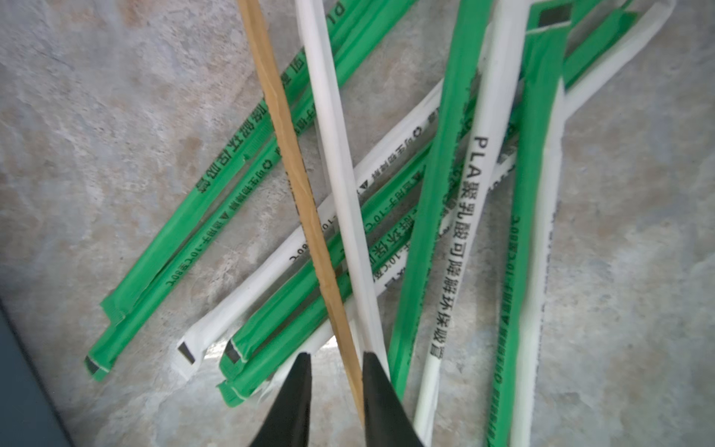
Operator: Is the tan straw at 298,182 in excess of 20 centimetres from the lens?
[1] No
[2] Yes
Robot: 1
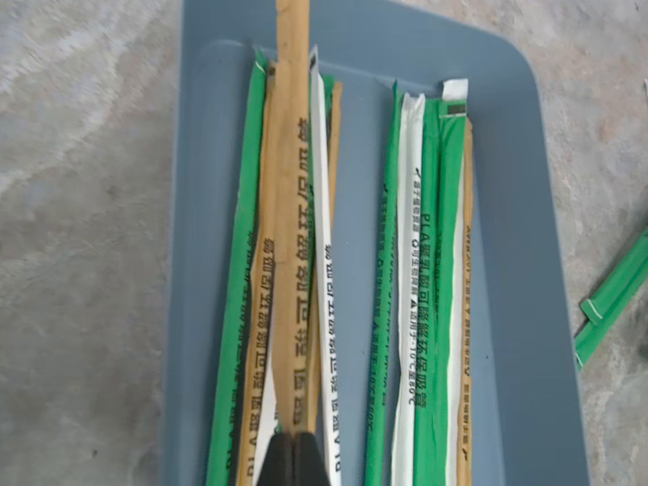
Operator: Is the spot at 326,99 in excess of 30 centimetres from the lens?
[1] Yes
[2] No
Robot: 2
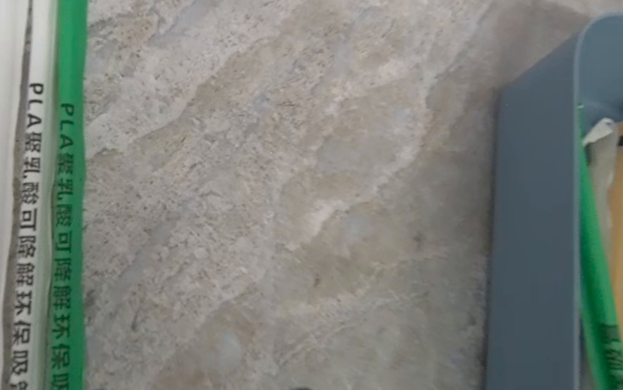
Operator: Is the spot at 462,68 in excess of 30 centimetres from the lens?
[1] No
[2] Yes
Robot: 1
